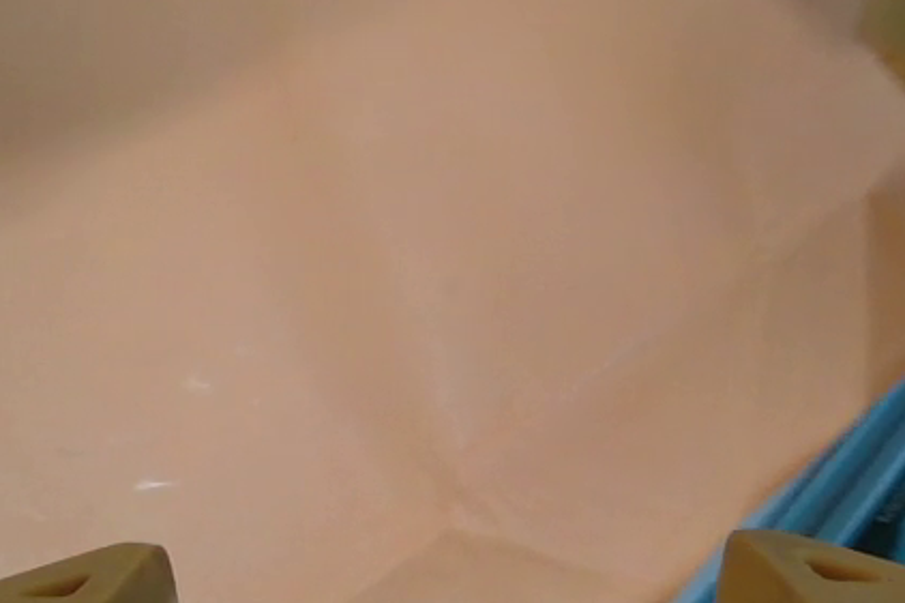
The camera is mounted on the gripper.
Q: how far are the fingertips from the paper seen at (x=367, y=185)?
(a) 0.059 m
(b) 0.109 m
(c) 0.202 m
b
